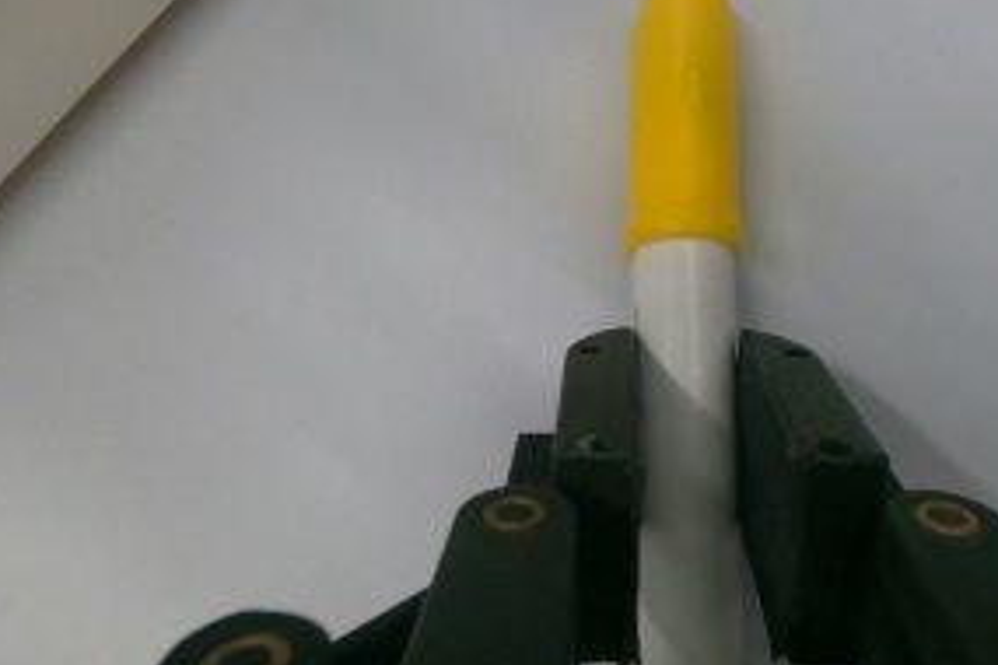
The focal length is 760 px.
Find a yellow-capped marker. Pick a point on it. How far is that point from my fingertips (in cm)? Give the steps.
Where the fingertips would meet: pixel (669, 381), depth ≈ 11.2 cm
Yellow-capped marker: pixel (684, 78), depth ≈ 9.4 cm
Ahead = object depth - fingertip depth = 9.4 - 11.2 = -1.8 cm
Right of the fingertips ≈ 0.0 cm
Down from the fingertips ≈ -3.8 cm
Total distance = √(ahead² + right² + down²) = √((-1.8)² + 0.0² + (-3.8)²) = 4.2 cm
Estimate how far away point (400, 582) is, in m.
0.113
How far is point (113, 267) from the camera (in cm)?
12.9
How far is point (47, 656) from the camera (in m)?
0.116
